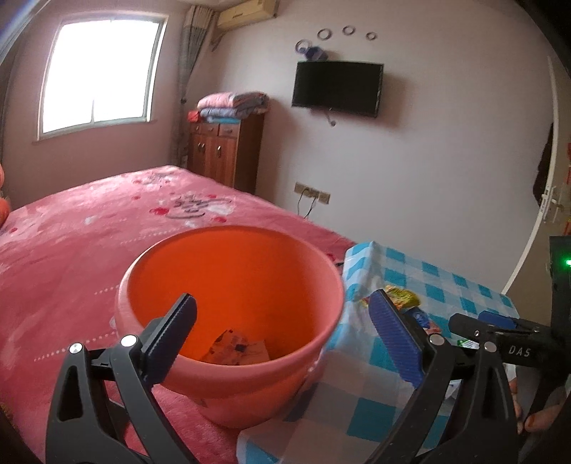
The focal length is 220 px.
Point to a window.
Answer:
[104, 75]

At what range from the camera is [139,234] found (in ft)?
2.048

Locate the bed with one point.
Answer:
(89, 228)

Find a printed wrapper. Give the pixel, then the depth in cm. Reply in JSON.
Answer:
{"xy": [236, 348], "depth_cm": 26.9}

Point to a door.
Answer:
(550, 200)

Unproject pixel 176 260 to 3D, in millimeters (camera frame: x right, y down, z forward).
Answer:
(-129, 33, 243)

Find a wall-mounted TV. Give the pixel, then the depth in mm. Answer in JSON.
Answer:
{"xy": [337, 87], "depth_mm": 1315}

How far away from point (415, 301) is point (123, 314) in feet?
1.346

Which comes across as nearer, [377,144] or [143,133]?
[377,144]

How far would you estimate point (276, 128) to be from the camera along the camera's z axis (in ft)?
6.116

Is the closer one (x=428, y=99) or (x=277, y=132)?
(x=428, y=99)

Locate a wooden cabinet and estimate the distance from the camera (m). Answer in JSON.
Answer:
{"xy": [225, 150], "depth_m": 1.917}

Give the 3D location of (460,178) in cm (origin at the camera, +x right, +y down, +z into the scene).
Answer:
(120.3, -36.4, 108.1)

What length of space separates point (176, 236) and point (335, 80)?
162.8 cm

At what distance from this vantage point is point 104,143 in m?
1.615

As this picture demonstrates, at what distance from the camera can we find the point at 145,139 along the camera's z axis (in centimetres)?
200.3

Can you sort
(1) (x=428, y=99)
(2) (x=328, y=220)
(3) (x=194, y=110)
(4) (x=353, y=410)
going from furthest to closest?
(3) (x=194, y=110)
(2) (x=328, y=220)
(1) (x=428, y=99)
(4) (x=353, y=410)

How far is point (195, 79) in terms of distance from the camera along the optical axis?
6.634 feet

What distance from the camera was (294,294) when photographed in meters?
0.281

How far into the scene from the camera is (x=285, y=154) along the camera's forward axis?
1.894m

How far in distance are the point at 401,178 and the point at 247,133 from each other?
1.355 m

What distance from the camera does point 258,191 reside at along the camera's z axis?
221.0cm

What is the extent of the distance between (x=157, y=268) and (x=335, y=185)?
1640mm
